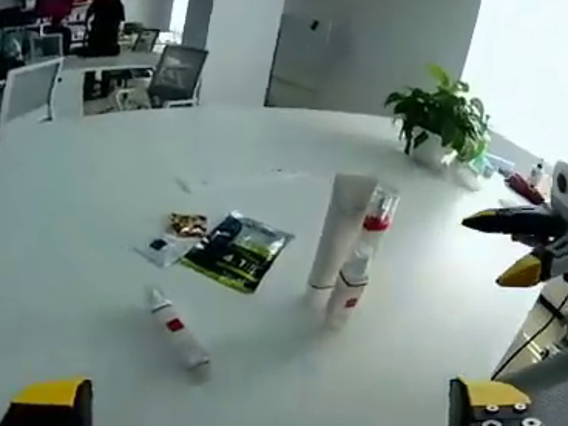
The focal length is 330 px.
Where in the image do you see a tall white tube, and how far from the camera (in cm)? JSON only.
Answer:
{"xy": [338, 229], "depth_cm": 36.0}

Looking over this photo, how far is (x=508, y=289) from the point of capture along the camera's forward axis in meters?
0.55

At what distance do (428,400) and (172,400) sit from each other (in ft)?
0.96

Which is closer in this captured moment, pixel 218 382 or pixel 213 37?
pixel 218 382

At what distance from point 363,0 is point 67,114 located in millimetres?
2811

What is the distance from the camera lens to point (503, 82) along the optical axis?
1.93 m

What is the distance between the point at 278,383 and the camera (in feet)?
1.02

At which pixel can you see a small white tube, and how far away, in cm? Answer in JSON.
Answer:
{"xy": [179, 332], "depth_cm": 31.0}

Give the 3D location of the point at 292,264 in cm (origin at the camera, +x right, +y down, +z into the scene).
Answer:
(1.3, 7.7, 48.5)

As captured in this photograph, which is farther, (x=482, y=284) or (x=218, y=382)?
(x=482, y=284)

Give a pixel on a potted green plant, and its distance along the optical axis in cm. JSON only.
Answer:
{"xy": [442, 118], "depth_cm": 98.1}

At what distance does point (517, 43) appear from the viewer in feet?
5.73

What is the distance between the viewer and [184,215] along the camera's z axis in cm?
53.6

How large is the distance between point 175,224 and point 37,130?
0.69 m

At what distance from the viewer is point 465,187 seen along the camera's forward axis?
3.387 feet

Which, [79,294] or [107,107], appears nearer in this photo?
[79,294]

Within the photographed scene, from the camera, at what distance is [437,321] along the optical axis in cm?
43.5

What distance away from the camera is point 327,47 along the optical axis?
10.055 ft

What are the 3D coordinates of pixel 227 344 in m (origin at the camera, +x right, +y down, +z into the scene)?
(-0.063, 0.147, 0.340)

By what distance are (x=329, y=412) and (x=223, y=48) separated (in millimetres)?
2972
